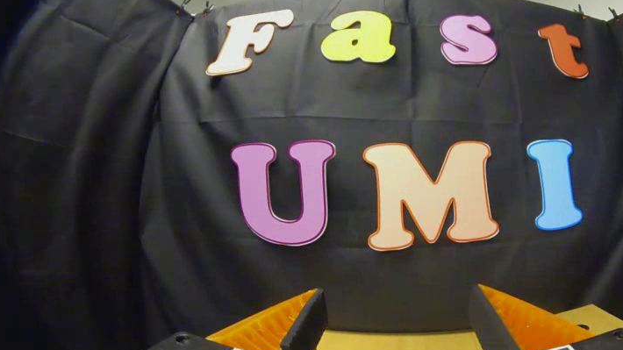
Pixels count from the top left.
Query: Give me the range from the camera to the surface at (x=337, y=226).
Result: About 66.5cm.
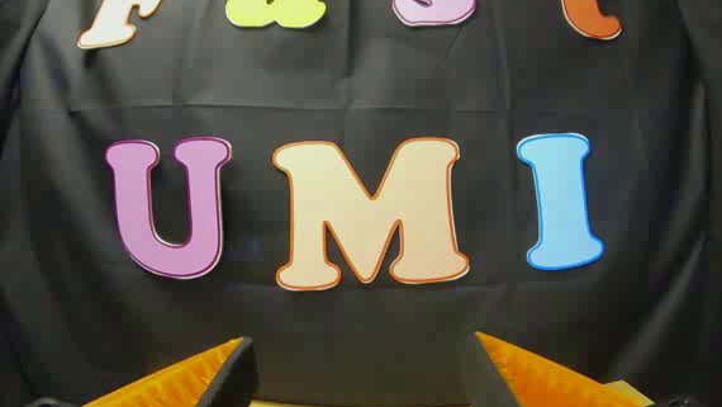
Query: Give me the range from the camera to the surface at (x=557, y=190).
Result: About 68.8cm.
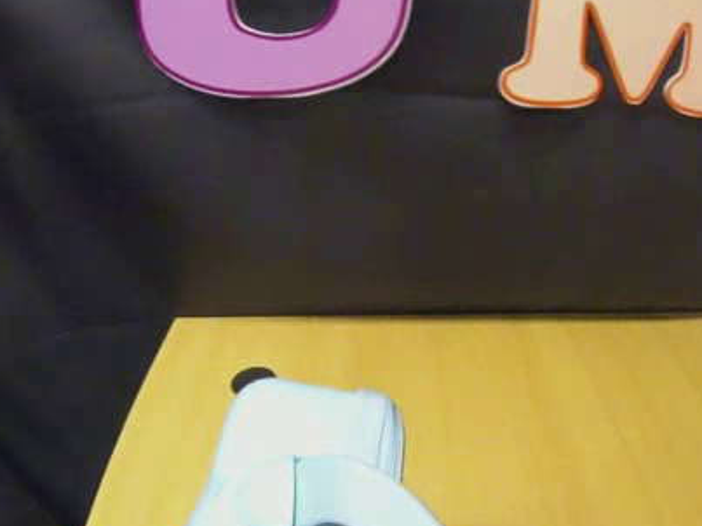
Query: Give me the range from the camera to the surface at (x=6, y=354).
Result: About 70.0cm.
